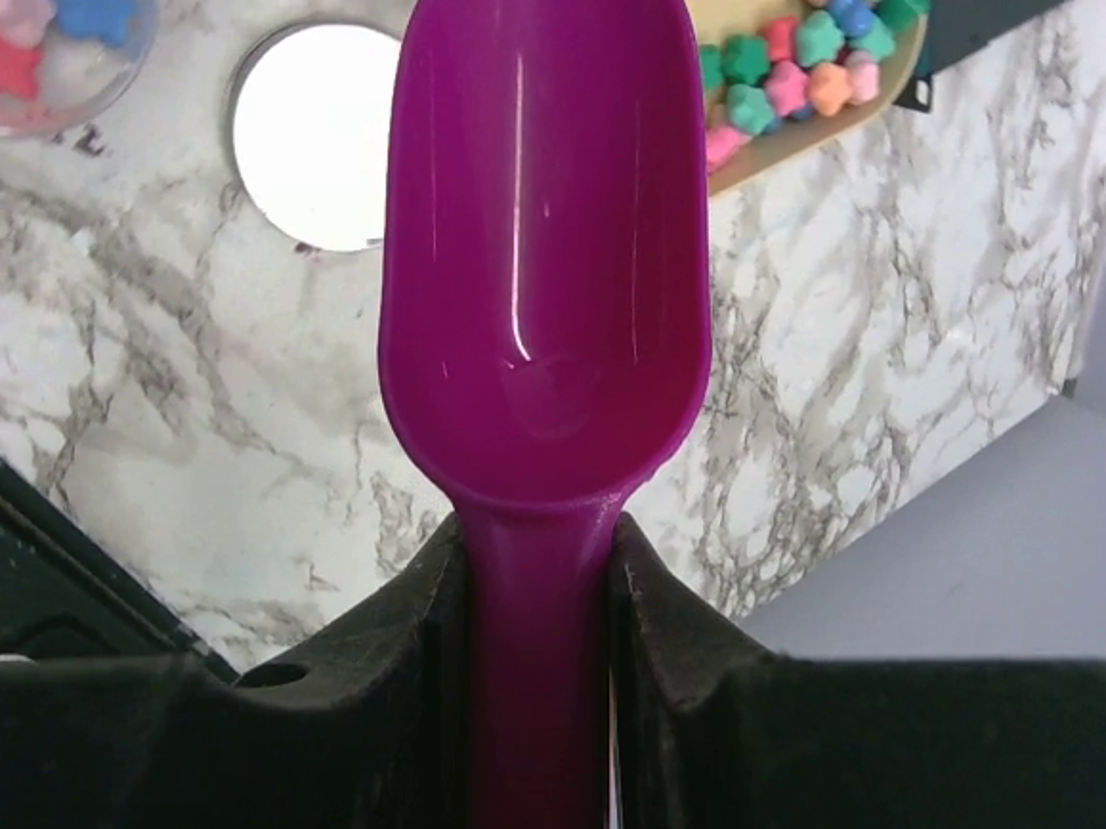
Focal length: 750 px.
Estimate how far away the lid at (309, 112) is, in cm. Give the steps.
Real span ≈ 7.9 cm
Edges: (298, 238), (318, 16)
Span in the image = sqrt((318 - 298)^2 + (238 - 16)^2) = 223 px
Distance = focal length * real span / span in the image = 750 * 7.9 / 223 = 26.6 cm
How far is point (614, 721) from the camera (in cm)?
11.6
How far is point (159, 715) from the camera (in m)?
0.037
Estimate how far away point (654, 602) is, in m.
0.093
